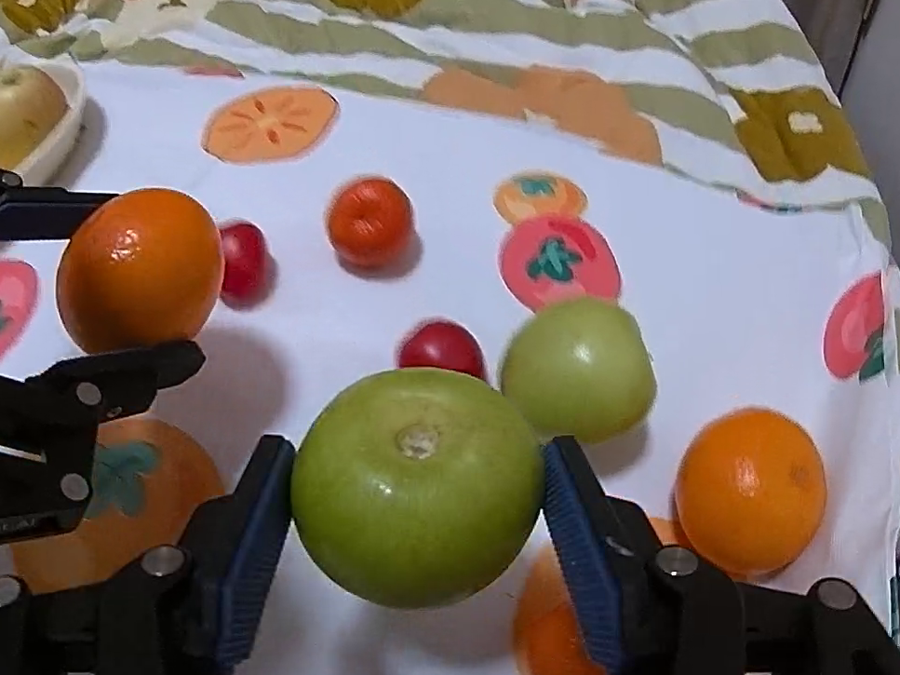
1. If the smaller green apple at (577,370) and the small reddish-orange fruit at (369,222) swapped places, would the smaller green apple at (577,370) end up farther right in the picture?
no
2. Looking from the camera, where would a wedge on the small reddish-orange fruit at (369,222) stop it from drifting sideways into the smaller green apple at (577,370), right or left?
right
3. Which of the red cherry tomato at (442,347) or the small reddish-orange fruit at (369,222) sits with a smaller gap to the image's upper border?
the small reddish-orange fruit
4. If the red cherry tomato at (442,347) were put where the large green apple at (417,487) is and the large green apple at (417,487) where the red cherry tomato at (442,347) is, would the large green apple at (417,487) be moving toward the camera?
no
